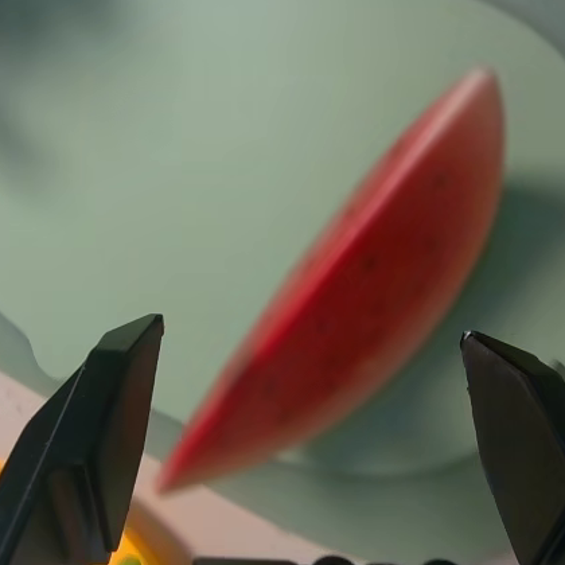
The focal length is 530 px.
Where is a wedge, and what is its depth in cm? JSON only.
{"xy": [375, 279], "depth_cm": 13.0}
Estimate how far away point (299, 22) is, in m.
0.197
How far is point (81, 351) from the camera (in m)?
0.261
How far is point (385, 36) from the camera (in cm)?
18.1
